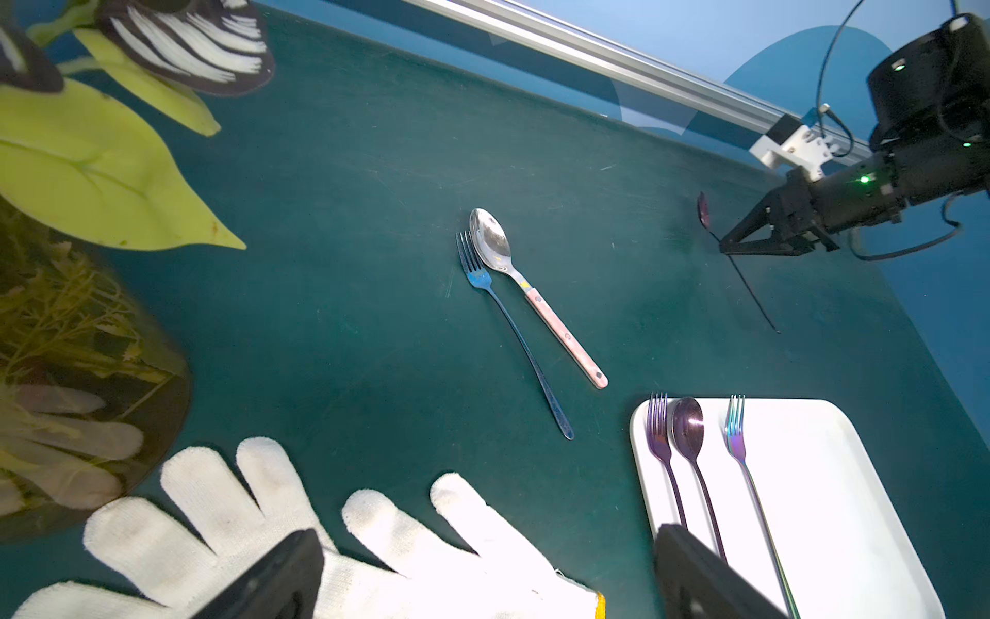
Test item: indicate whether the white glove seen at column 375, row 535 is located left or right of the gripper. Left.
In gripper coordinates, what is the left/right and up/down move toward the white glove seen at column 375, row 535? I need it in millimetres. 75 millimetres to the left; 128 millimetres down.
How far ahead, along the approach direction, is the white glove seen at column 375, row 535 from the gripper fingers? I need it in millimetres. Roughly 84 millimetres.
